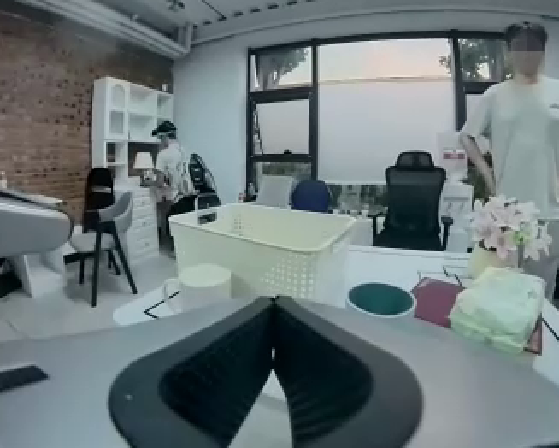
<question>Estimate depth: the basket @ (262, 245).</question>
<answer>Approximately 1.4 ft.</answer>
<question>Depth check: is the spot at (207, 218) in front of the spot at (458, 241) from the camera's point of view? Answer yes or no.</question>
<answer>yes</answer>
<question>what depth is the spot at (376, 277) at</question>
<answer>It's 2.0 ft away.</answer>
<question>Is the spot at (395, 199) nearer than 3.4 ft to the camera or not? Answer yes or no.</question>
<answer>no</answer>
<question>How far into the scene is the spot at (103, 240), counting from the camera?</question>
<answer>Around 5.8 ft.</answer>
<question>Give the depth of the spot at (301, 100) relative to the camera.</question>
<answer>I'd estimate 9.7 ft.</answer>
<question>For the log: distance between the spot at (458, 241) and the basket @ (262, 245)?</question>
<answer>It comes to 7.7 ft.</answer>
